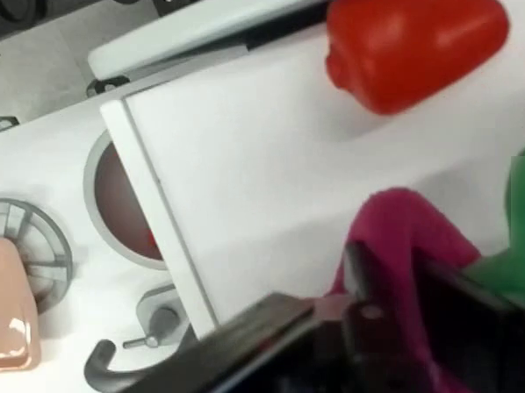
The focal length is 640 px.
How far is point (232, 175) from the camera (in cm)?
22.4
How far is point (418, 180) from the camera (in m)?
0.218
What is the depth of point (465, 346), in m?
0.136
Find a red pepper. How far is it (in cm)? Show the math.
Position in the image: (419, 25)
Edges: (325, 69), (497, 1)
Size in pixels = sqrt((497 - 325)**2 + (69 - 1)**2) = 185 px
Real size ~ 5.0 cm
Distance from the camera = focal length * real size / size in pixels = 640 * 5.0 / 185 = 17.3 cm
